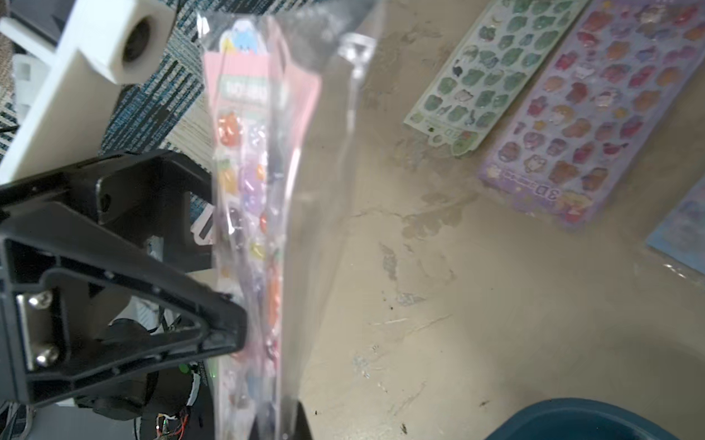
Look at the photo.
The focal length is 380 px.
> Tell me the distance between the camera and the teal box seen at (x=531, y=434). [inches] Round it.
~10 inches
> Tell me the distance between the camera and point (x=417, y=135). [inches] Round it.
~17 inches
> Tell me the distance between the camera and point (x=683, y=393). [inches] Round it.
~10 inches
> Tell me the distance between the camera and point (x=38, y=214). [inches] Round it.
~4 inches
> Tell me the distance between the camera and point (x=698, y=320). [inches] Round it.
~11 inches
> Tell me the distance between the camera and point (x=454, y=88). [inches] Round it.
~17 inches
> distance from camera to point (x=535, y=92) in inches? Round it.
~15 inches
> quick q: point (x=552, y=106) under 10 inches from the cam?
no
